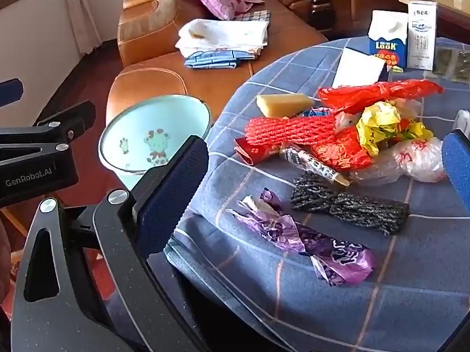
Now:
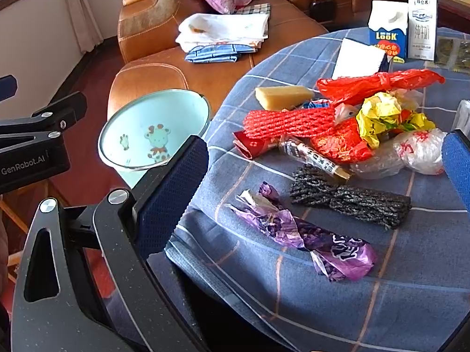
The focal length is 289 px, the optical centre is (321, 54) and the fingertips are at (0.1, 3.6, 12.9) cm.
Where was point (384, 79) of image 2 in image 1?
[384, 89]
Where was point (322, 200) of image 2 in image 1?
[322, 206]
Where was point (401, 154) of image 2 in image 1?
[400, 162]
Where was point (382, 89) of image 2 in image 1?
[382, 99]
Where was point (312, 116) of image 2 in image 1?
[313, 124]
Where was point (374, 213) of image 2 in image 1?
[373, 220]
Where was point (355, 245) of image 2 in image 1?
[355, 250]
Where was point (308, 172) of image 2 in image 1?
[309, 179]
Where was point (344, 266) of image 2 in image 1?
[344, 270]
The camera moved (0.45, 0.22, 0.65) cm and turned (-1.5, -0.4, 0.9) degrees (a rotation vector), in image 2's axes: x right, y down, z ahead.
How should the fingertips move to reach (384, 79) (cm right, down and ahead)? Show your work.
Match in image 1: (384, 89)
Lens distortion: small
Without the rotation = (384, 89) rotated by (1.5, 0.4, -0.9) degrees = (386, 80)
Disparity in x = 386 - 384 = 2 px, too small to triangulate
Depth by eye: about 33.8 cm
Right of the camera = (x - centre x) * depth / focal length = (384 - 321) * 33.8 / 289 = 7.4 cm
Down from the camera = (y - centre y) * depth / focal length = (79 - 54) * 33.8 / 289 = 2.9 cm
Offset = (right, down, depth) - fingertips = (7.4, 2.9, 33.8) - (0.1, 3.6, 12.9) = (7.3, -0.7, 20.9) cm
Would closing now pinch that exact spot? no
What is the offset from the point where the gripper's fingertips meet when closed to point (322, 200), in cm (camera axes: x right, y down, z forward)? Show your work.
Match in image 1: (322, 206)
Lens distortion: too large to triangulate
Depth by eye: about 25.5 cm
Right of the camera: about 0.0 cm
Down from the camera: about 14.2 cm
Offset = (right, down, depth) - fingertips = (0.0, 14.2, 25.5) - (0.1, 3.6, 12.9) = (-0.1, 10.6, 12.6) cm
Would closing now pinch that exact spot? no
